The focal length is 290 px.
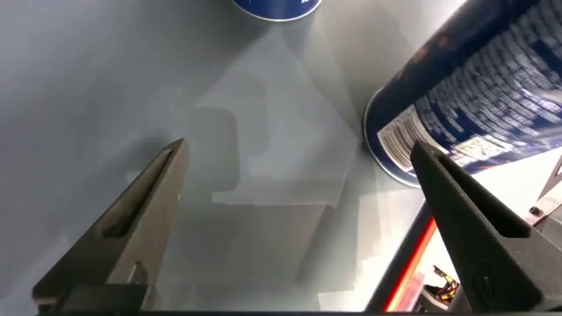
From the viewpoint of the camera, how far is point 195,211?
0.140 metres

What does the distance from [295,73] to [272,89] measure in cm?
1.7

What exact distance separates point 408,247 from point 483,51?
0.098m

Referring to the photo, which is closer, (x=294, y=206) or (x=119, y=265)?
(x=119, y=265)

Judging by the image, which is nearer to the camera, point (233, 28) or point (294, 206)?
point (294, 206)

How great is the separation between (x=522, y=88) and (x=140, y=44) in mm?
176

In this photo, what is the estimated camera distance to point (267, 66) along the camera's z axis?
0.167 metres

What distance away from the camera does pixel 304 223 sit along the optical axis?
0.142m

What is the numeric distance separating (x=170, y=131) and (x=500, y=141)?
142 millimetres

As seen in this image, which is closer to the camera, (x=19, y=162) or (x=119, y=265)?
(x=119, y=265)

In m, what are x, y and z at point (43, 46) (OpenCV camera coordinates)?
(-0.132, -0.065, 0.158)

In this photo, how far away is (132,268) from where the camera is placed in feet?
0.254

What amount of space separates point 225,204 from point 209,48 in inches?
3.60

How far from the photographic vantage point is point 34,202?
0.442ft

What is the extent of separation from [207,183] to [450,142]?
10.8 cm

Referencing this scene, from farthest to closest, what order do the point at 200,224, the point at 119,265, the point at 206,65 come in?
the point at 206,65, the point at 200,224, the point at 119,265

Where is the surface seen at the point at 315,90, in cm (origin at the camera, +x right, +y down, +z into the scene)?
(1.9, -4.1, 16.5)

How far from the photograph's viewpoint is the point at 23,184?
0.136m

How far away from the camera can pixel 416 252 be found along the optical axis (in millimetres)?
146

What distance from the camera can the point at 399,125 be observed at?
130 mm

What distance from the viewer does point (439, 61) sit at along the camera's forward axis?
101mm

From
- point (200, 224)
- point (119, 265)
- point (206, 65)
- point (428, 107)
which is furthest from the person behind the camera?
point (206, 65)

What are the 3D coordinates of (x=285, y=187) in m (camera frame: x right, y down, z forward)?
(0.002, 0.012, 0.147)
